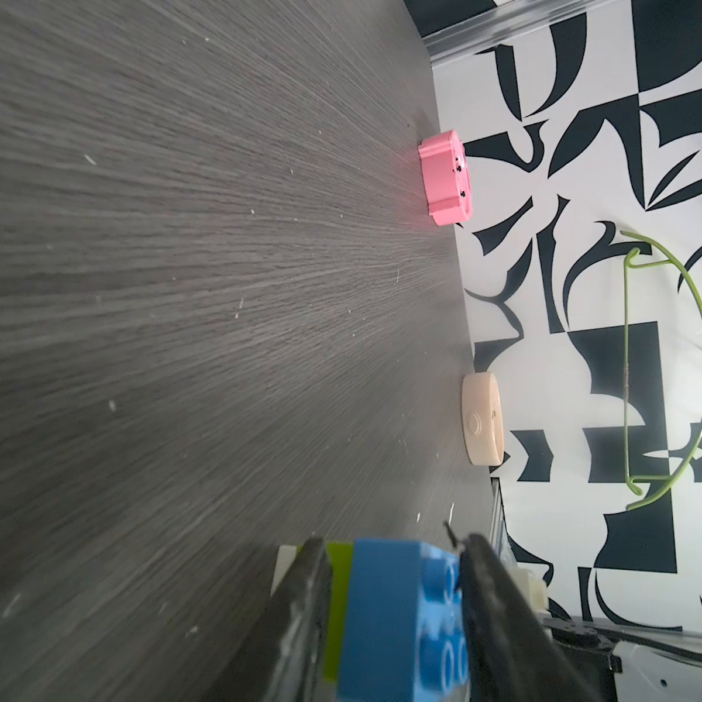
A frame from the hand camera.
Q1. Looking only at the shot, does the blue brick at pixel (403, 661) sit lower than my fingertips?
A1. Yes.

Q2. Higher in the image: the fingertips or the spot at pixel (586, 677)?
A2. The fingertips.

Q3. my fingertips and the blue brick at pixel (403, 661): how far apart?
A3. 19mm.

